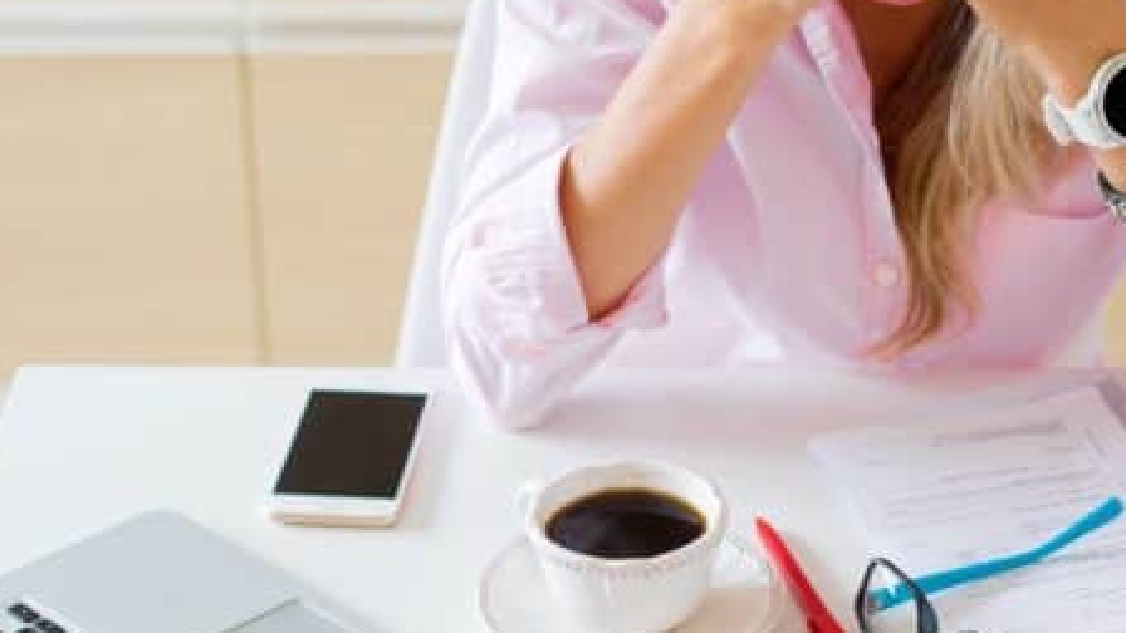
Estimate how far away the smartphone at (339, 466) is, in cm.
151.9
